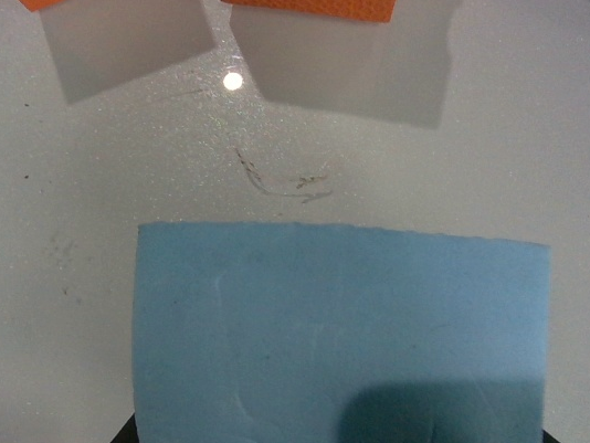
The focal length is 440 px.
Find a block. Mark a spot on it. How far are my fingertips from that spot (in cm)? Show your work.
Where the fingertips would meet: pixel (287, 342), depth ≈ 10.0 cm
Block: pixel (322, 365), depth ≈ 6.1 cm
Forward = object depth - fingertip depth = 6.1 - 10.0 = -3.9 cm
Right of the fingertips ≈ 0.2 cm
Down from the fingertips ≈ -0.6 cm
Straight-line distance = √(forward² + right² + down²) = √((-3.9)² + 0.2² + (-0.6)²) = 4.0 cm
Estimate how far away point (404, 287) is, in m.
0.061
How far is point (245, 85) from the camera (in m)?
0.157
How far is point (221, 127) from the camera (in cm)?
15.7
